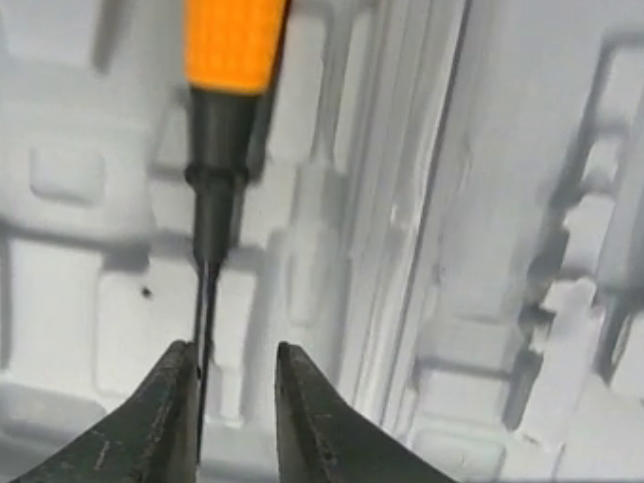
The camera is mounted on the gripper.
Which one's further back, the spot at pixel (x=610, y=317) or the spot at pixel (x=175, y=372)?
The spot at pixel (x=610, y=317)

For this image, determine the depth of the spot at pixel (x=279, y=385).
Around 5.0 in

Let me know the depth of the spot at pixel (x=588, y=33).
Around 6.9 in

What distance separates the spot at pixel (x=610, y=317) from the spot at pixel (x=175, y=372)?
Around 4.5 in

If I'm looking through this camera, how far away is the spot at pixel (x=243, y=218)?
Around 7.3 in

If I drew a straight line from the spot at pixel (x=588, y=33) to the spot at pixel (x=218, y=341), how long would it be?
Around 4.5 in

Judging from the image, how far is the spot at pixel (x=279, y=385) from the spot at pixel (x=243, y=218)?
Around 2.6 in

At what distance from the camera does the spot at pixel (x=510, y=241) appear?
Around 7.5 in

